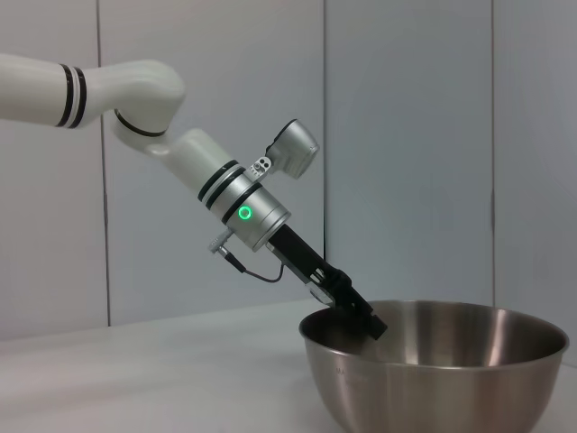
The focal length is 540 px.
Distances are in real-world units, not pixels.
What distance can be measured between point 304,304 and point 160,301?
0.255 m

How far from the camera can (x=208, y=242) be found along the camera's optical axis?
92.2 cm

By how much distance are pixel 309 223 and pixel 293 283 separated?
0.117 meters

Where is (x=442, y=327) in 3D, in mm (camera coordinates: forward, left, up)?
(560, -150, -111)

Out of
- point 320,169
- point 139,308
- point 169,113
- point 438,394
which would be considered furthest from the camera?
point 320,169

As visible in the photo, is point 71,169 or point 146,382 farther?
point 71,169

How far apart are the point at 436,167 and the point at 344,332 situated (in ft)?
1.130

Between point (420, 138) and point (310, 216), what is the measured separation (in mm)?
281

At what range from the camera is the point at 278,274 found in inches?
39.11

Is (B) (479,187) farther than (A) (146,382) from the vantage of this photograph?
Yes

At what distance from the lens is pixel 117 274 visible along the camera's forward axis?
2.792 feet

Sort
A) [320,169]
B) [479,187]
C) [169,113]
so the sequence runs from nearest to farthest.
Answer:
[169,113] < [479,187] < [320,169]

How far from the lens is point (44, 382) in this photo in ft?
2.049

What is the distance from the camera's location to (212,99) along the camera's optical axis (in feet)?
2.981

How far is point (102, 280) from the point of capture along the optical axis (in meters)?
0.841

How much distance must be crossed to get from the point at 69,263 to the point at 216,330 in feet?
0.784

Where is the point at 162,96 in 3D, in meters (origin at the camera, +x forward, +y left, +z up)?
(0.537, 0.129, 0.118)

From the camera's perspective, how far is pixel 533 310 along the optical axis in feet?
2.213

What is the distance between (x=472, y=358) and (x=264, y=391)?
21.8cm

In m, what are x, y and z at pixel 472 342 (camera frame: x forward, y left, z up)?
(0.539, -0.175, -0.122)

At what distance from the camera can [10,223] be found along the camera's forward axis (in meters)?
0.775

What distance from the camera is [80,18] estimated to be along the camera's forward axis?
0.801 m

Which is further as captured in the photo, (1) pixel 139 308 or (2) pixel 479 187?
(1) pixel 139 308
